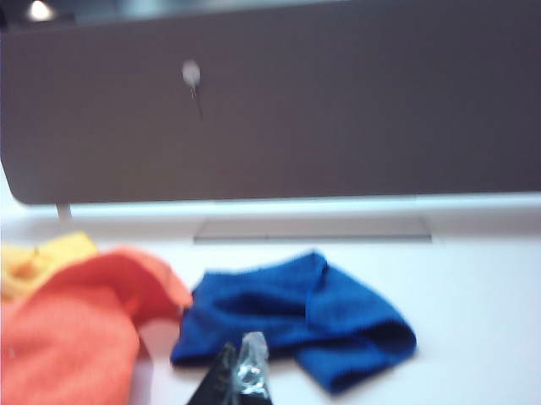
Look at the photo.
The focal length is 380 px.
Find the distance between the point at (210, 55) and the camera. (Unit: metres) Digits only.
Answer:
0.634
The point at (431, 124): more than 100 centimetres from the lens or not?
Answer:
no
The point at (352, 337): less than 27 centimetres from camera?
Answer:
no
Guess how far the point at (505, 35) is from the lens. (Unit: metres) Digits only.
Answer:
0.572
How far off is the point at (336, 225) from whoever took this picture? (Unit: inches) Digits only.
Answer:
25.4
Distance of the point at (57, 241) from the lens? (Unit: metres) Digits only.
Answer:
0.621
